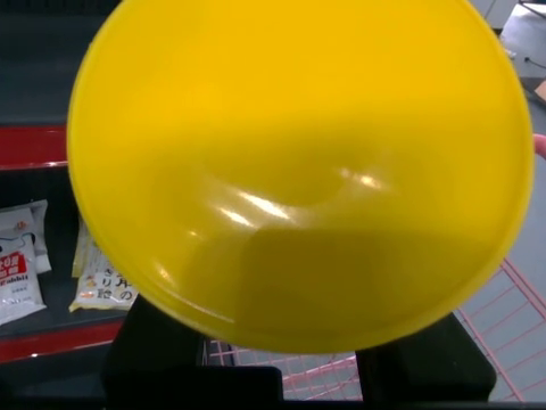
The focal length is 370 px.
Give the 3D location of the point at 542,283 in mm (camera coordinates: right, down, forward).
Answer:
(1033, 302, 1525)

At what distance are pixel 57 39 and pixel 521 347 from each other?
1.537 m

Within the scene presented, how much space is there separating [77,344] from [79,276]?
0.384 feet

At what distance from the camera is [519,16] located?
4068 mm

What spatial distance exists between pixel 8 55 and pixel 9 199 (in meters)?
0.417

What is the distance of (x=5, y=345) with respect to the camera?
0.572 metres

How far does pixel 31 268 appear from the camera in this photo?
2.007 ft

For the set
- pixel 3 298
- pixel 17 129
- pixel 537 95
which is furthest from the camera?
pixel 537 95

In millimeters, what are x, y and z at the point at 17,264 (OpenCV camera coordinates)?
(-442, 104, 605)

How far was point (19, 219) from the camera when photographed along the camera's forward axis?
650 millimetres

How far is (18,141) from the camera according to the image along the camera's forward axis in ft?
1.026

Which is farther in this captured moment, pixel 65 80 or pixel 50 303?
pixel 50 303

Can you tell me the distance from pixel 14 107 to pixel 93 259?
0.384 m

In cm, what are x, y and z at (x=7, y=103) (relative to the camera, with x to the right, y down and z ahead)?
(-25.5, -9.8, 33.5)

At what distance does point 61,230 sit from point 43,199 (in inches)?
3.16

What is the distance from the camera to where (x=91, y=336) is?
609mm

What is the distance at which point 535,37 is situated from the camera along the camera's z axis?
3726 millimetres

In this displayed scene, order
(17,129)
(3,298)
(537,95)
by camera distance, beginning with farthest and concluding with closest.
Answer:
(537,95) > (3,298) > (17,129)

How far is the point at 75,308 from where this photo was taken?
0.604 meters

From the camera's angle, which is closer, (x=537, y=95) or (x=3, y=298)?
(x=3, y=298)

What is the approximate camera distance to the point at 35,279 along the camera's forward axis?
61.1 centimetres

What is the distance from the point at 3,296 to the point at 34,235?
0.120 meters

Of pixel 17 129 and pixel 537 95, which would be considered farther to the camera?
pixel 537 95
